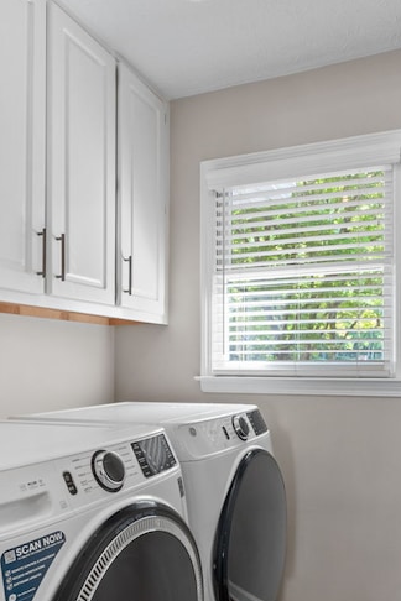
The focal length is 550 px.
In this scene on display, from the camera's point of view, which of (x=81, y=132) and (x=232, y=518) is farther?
(x=81, y=132)

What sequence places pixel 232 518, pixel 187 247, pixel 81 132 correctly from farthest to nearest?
1. pixel 187 247
2. pixel 81 132
3. pixel 232 518

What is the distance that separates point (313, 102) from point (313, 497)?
5.44 feet

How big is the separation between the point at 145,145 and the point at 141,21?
48 cm

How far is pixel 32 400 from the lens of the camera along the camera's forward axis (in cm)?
217

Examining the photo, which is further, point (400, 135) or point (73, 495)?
point (400, 135)

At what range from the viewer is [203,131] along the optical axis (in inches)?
104

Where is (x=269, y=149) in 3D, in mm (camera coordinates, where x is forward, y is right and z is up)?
(2483, 304, 637)

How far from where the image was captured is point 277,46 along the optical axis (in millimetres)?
2282

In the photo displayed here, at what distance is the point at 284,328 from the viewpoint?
2.36 metres

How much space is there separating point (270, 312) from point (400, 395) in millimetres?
649

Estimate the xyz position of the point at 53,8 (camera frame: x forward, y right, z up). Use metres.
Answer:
(1.99, -0.47, 0.94)

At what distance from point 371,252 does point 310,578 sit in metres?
1.37

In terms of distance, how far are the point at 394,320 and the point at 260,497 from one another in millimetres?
889

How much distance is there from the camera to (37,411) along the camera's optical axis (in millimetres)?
2181

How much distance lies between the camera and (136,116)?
96.2 inches

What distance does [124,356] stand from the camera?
271 cm

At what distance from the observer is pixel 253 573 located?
1.71 metres

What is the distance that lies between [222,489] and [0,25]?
4.90 feet

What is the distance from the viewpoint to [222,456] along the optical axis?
1.61 metres

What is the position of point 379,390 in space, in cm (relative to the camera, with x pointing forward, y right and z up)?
(212, 71, -36)

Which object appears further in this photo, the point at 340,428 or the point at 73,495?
the point at 340,428

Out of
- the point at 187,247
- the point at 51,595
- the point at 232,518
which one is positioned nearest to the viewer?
the point at 51,595
